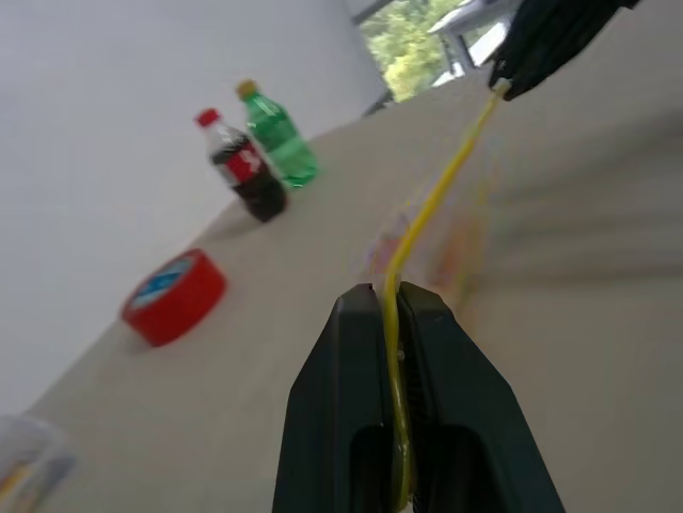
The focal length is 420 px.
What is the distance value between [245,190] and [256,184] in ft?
0.054

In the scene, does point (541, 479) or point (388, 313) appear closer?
point (541, 479)

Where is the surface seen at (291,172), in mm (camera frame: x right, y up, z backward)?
(-72, 123, -598)

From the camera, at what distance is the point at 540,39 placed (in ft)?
0.669

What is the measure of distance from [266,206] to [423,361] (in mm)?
508

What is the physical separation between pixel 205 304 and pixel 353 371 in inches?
16.13

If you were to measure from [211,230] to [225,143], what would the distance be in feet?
0.678

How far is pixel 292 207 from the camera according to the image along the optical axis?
1.844 ft

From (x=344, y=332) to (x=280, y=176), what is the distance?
0.570 metres

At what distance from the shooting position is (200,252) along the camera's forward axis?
47.7 cm

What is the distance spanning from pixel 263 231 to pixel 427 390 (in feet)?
1.663

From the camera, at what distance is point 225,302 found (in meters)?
0.441

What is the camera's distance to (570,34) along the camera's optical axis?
199 millimetres

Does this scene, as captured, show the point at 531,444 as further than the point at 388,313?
No

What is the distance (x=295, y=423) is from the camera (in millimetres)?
63

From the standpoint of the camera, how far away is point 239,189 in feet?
1.771

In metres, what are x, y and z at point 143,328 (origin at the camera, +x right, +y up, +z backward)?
(-0.209, -0.073, -0.440)

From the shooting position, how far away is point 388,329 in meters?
0.082

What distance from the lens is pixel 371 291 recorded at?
0.087 meters

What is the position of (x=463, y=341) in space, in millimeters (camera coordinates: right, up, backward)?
(21, -14, -72)
